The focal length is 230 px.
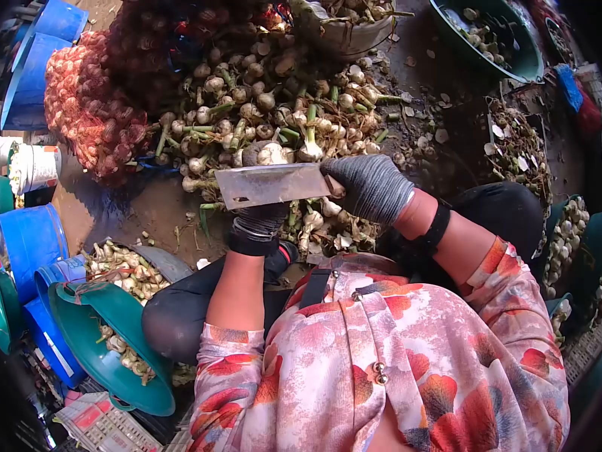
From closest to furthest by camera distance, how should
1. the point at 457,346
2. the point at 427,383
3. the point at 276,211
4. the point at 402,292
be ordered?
the point at 427,383, the point at 457,346, the point at 402,292, the point at 276,211

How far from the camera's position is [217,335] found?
281mm

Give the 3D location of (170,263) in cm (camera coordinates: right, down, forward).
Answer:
(-42.1, 12.2, 65.7)

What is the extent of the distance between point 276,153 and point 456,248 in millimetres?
262

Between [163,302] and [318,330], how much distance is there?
0.297 m

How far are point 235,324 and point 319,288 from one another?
131 millimetres

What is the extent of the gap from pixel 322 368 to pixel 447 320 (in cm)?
13.4

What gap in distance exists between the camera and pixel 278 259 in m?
0.607

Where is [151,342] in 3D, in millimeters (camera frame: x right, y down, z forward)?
(-271, 214, 318)

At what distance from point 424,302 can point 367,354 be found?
89 mm

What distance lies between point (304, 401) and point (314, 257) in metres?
0.544

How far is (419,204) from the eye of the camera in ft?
0.886

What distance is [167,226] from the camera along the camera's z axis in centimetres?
74.5

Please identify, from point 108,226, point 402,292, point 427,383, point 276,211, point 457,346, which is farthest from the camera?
point 108,226

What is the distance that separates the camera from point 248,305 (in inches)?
12.09

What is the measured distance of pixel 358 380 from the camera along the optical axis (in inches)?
6.16

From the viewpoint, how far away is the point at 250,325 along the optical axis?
0.307 meters

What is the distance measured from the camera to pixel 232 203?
0.742 ft

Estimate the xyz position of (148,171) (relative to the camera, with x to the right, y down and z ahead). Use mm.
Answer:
(-544, -201, 685)

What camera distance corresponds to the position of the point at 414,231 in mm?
274

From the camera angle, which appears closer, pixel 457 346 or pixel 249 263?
pixel 457 346

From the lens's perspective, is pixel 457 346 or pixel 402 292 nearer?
pixel 457 346
